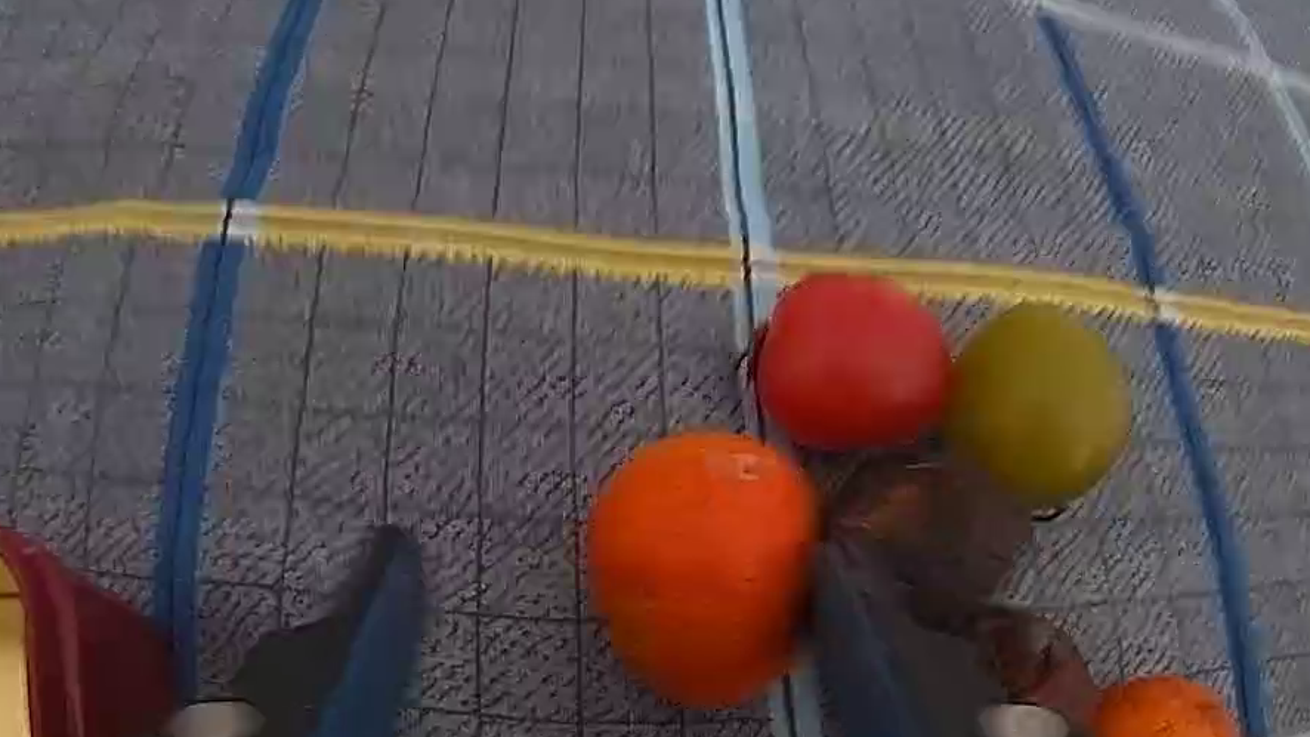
Horizontal direction for moving the smaller orange fruit at (1167, 725) to the big round orange fruit at (701, 570)? (left/right)
left
To reach the round yellow-green fruit at (1041, 403) in this image, which way should the big round orange fruit at (701, 570) go vertically?
up
Moving the big round orange fruit at (701, 570) toward the round yellow-green fruit at (1041, 403): is that a move to the left or to the right in this view?
right
With the gripper fingers opening to 0.64 in, is the round red fruit at (852, 358) narrow enough to fit between them? Reply YES or NO.
NO
Against the round yellow-green fruit at (1041, 403), is the smaller orange fruit at (1167, 725) down or up in the picture?
down
The smaller orange fruit at (1167, 725) stays put; if you carried the round red fruit at (852, 358) there, would you move it right or left across the image?
right
